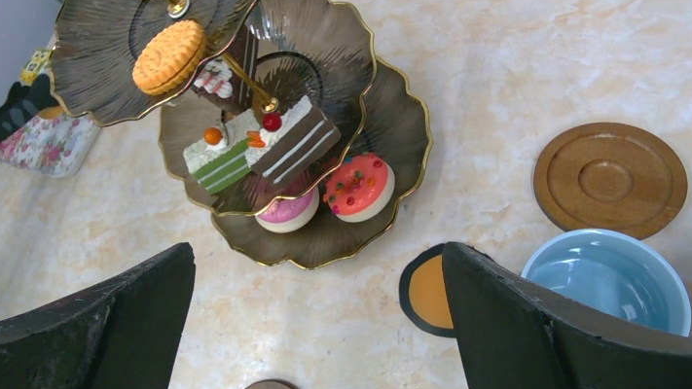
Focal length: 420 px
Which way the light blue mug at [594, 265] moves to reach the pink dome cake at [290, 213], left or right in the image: left.
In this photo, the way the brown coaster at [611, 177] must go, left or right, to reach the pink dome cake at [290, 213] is left.
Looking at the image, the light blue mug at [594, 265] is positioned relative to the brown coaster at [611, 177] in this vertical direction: down.
